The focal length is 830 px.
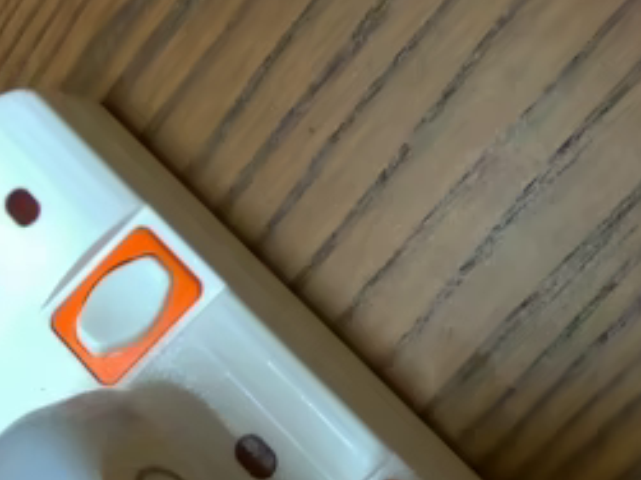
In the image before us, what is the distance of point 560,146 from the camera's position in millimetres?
124

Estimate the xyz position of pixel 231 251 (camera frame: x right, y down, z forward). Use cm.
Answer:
(-1.5, 0.2, 13.8)

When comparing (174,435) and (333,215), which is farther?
(333,215)

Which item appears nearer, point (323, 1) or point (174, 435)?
point (174, 435)

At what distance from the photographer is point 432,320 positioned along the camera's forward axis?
13.4 centimetres

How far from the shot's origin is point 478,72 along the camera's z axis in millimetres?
129

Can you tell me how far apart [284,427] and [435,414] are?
0.03 meters

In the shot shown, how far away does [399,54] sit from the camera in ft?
0.44

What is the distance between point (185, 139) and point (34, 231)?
32 mm

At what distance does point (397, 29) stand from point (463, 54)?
0.039 feet

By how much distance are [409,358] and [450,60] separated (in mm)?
48

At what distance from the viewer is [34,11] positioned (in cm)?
16.2

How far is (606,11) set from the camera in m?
0.12

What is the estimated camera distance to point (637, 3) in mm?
119

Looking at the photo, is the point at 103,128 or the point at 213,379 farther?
the point at 103,128

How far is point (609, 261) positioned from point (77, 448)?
79mm

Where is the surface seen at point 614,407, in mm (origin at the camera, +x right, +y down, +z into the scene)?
(44, 25, 123)

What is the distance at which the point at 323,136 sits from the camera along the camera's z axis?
0.458ft

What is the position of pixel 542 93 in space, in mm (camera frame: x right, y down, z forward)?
(34, -22, 125)

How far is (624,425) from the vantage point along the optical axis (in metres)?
0.12
